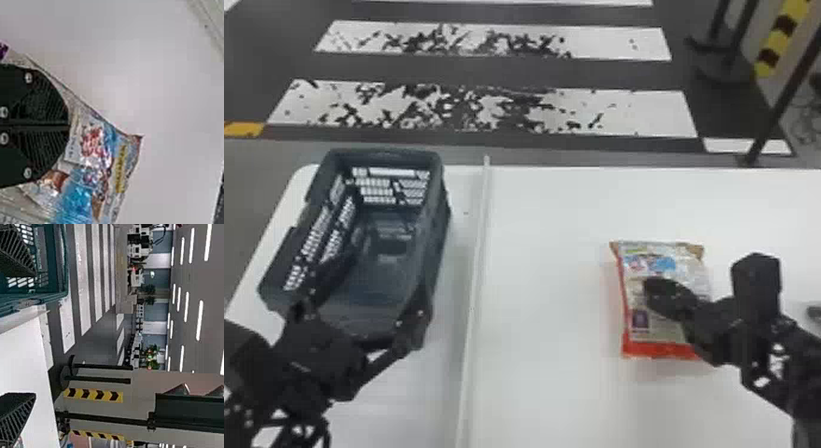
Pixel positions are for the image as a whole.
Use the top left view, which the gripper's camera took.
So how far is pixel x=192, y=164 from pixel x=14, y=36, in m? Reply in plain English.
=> distance from pixel x=192, y=164 to pixel x=14, y=36 is roughly 0.268 m
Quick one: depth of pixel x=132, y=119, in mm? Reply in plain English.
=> The range from the camera to pixel x=132, y=119 is 340 mm.
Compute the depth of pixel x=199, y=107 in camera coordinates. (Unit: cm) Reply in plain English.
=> From where the picture was taken, pixel x=199, y=107 is about 43.8 cm away.
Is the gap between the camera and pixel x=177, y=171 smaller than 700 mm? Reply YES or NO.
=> YES
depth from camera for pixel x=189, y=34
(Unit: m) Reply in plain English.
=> The camera is separated from pixel x=189, y=34 by 0.430 m.
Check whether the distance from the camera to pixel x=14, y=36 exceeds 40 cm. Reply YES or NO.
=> NO
